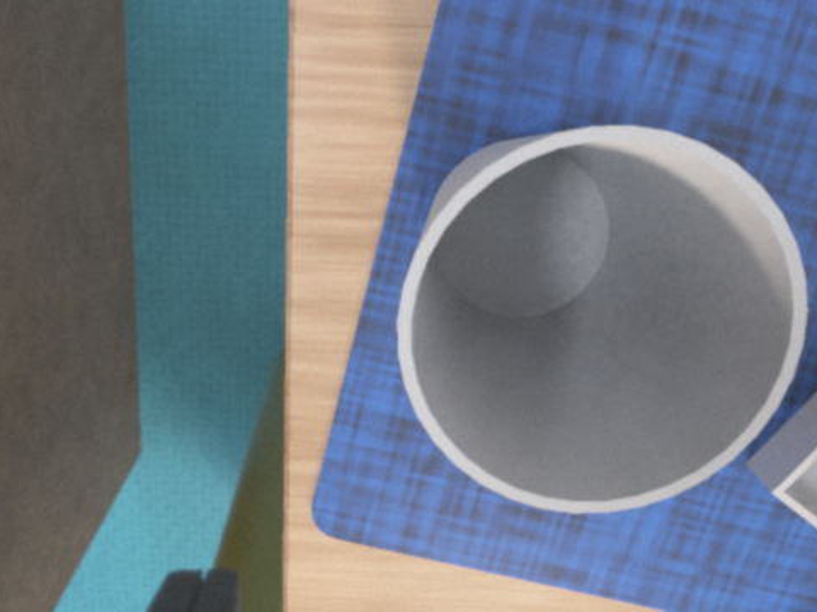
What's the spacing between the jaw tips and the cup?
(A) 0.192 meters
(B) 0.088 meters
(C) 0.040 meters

A

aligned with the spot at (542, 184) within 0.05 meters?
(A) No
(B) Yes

A

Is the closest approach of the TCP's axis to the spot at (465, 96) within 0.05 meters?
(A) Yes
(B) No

B

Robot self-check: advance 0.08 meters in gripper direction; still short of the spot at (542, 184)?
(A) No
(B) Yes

B

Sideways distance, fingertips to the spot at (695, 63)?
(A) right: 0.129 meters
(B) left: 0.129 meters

A

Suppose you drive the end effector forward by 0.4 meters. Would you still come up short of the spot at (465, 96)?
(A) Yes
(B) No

B

